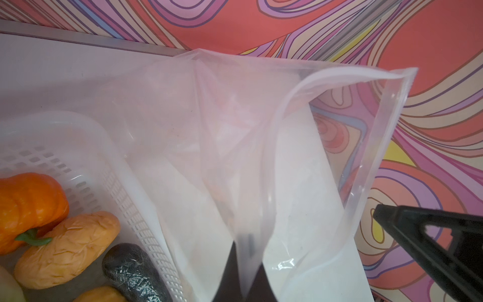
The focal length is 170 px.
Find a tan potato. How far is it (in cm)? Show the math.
Pixel: (51, 263)
Edges: (51, 230), (84, 269)
Apparent span = sqrt((84 - 51)**2 + (269 - 230)**2) = 51 px
Real span ~ 5.1 cm
Depth = focal length * real span / apparent span = 170 * 5.1 / 51 = 17.0 cm
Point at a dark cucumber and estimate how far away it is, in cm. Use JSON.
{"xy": [129, 269], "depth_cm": 20.1}
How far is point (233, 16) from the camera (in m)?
0.36
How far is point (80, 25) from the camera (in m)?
0.29
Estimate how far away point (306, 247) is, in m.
0.40
